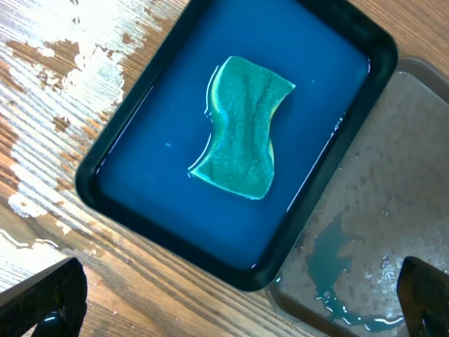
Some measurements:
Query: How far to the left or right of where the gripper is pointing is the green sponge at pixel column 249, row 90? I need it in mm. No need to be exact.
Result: 6 right
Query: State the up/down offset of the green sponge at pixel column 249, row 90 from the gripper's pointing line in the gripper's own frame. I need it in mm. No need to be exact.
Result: 9 up
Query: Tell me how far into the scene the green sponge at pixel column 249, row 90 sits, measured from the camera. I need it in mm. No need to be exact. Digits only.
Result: 274
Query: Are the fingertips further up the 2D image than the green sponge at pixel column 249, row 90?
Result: no
